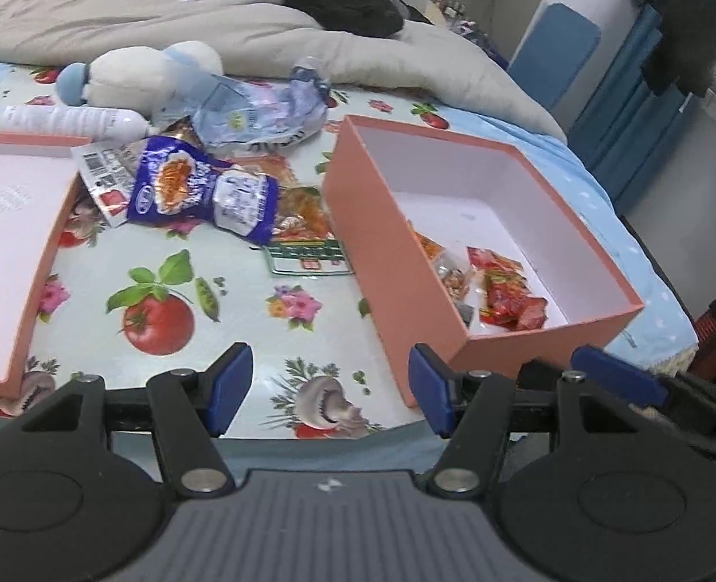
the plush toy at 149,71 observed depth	463 millimeters
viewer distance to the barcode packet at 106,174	430 millimeters
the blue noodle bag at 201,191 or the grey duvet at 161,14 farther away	The grey duvet
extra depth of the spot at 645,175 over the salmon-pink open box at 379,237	1581 millimeters
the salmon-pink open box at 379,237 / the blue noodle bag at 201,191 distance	210 millimeters
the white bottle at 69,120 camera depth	425 millimeters
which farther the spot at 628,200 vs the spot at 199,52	The spot at 628,200
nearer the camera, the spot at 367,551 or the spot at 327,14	The spot at 367,551
